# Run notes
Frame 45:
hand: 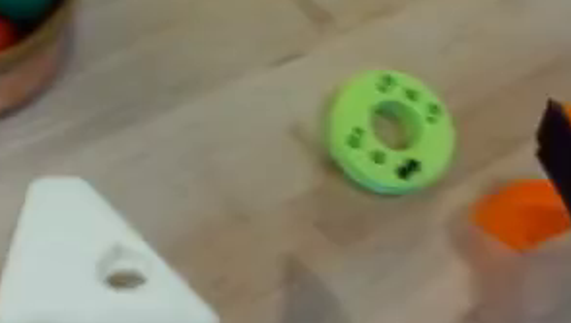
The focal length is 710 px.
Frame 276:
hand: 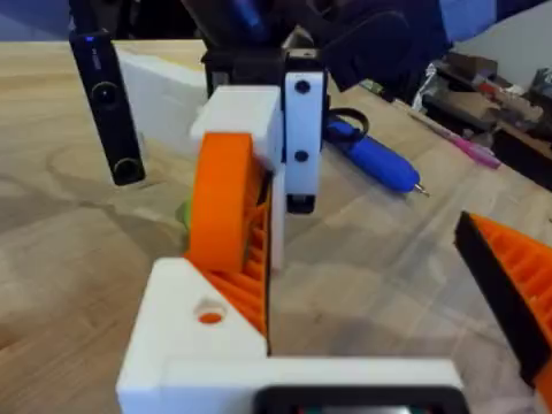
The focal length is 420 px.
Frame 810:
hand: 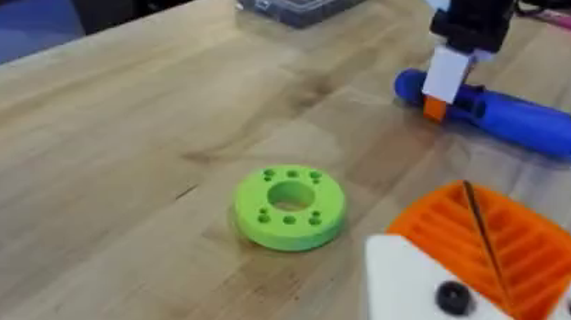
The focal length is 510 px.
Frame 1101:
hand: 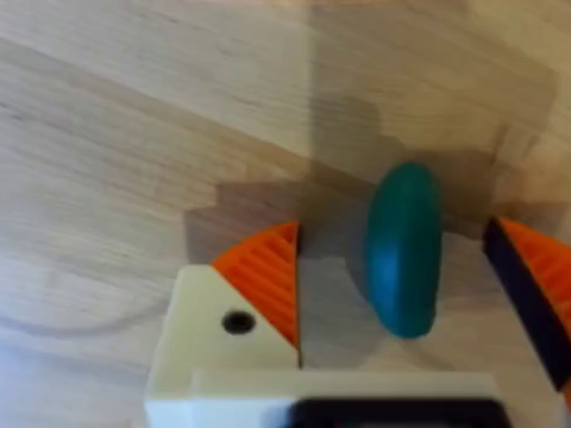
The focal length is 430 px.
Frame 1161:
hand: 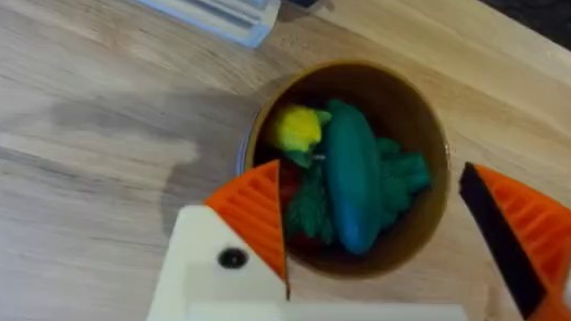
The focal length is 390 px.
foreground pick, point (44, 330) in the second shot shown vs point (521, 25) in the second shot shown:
point (44, 330) in the second shot shown
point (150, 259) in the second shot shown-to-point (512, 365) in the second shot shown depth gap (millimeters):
67
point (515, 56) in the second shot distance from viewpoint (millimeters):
2130
